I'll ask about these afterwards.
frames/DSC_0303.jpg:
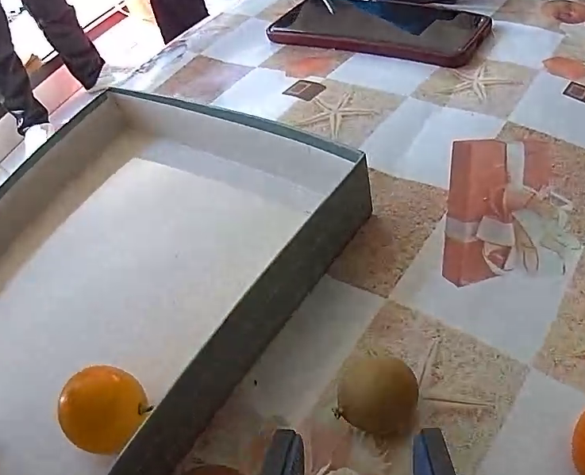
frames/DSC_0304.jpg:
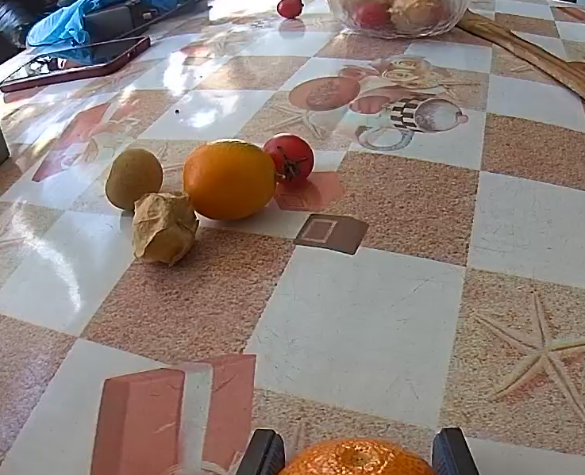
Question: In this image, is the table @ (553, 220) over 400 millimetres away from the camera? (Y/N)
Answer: N.

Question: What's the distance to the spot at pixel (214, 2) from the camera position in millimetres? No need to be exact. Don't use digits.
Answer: Five hundred forty-four millimetres.

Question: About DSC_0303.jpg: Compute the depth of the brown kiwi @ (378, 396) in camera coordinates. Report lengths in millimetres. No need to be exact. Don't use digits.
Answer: One hundred forty-eight millimetres.

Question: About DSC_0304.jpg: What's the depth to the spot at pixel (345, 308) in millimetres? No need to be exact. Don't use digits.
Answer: One hundred fifty-nine millimetres.

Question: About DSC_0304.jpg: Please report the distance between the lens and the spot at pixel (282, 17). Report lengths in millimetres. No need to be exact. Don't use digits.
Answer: Four hundred thirty-nine millimetres.

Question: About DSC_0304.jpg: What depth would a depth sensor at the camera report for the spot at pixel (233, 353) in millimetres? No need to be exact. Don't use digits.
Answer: One hundred fifty-one millimetres.

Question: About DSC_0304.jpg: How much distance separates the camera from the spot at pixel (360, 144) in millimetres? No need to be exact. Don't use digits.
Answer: Two hundred thirty-seven millimetres.

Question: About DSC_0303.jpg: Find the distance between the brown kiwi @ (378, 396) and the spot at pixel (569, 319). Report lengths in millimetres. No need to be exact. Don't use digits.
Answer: Eighty-five millimetres.

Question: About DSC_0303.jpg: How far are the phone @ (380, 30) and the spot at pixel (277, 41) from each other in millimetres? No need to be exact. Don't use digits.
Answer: Eighty-two millimetres.

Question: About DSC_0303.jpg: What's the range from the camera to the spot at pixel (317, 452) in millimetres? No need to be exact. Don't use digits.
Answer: One hundred fifty-nine millimetres.

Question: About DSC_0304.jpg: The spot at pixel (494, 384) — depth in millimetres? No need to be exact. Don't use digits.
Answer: One hundred twenty-nine millimetres.

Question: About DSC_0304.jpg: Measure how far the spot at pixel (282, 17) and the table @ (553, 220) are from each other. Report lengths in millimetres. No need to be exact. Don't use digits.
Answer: Three hundred fifty millimetres.

